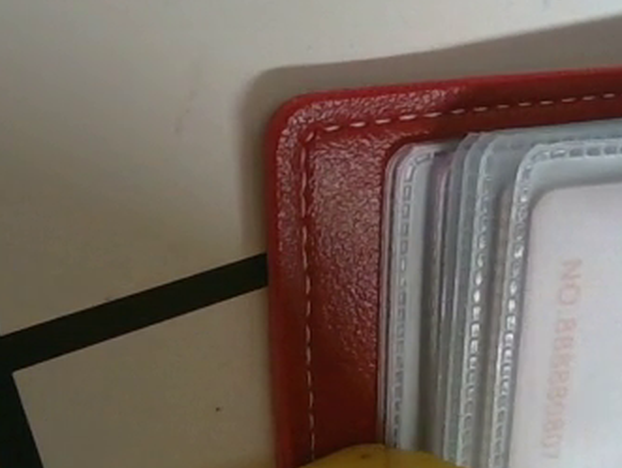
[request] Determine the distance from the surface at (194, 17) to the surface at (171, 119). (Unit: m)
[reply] 0.009 m
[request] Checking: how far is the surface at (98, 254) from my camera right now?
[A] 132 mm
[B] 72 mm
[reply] B
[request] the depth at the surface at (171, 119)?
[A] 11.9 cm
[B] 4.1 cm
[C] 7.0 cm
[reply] C
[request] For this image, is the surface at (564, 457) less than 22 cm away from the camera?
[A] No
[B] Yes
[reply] B
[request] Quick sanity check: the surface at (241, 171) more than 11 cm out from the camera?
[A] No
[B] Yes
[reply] A
